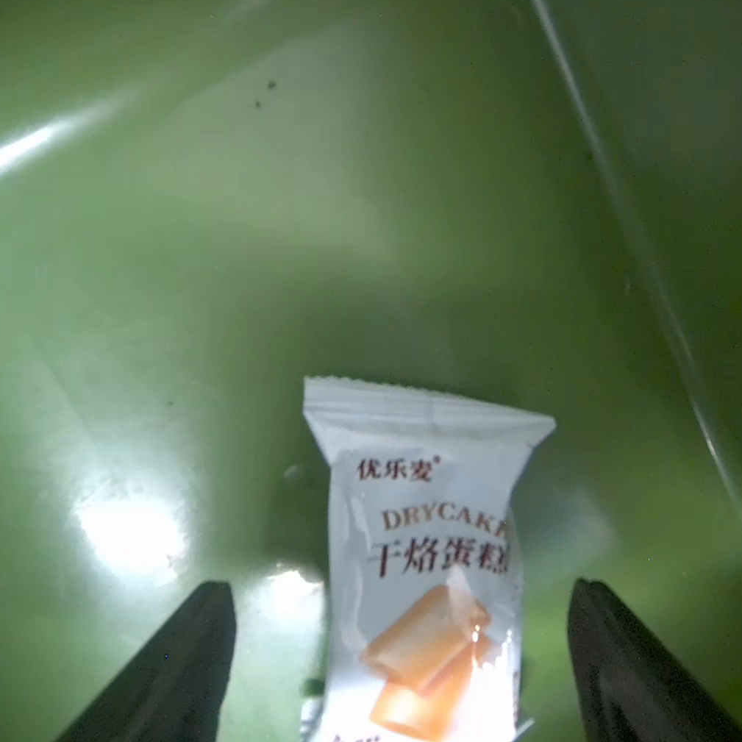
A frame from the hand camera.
Q: how far is the white cookie packet near <424, 562> in front of gripper along the direction its pointing
Tell me briefly.
A: Looks like 0.3 inches.
